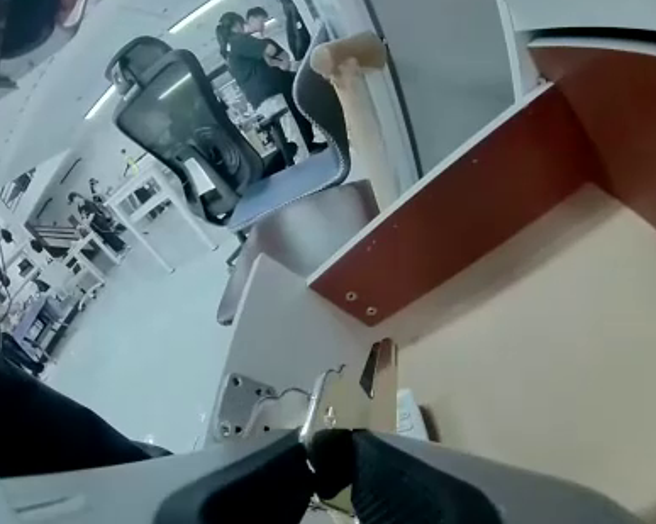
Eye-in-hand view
1. quick check: pixel <222, 119> or pixel <97, 299> closer to cam?
pixel <222, 119>
2. Quick one: depth of pixel <127, 278>? (in inches) No need to be exact.
about 91 in
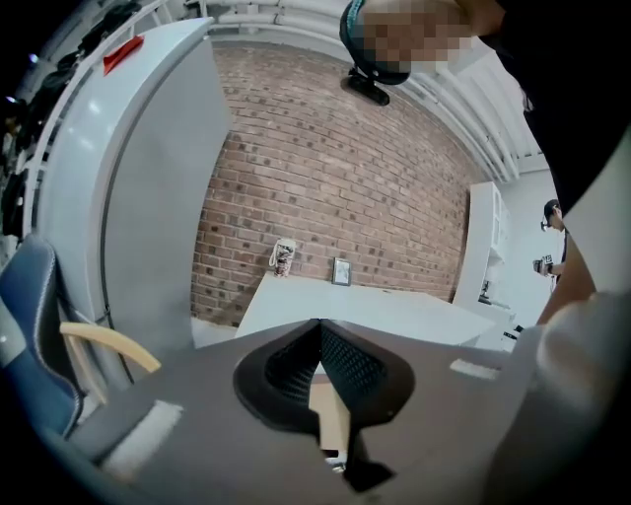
3. quick check: the desk located at <375, 306> or pixel <352, 152> closer to cam?
the desk located at <375, 306>
4. Quick one: depth of pixel <380, 213>? (in inches) No need to be exact.
about 35 in
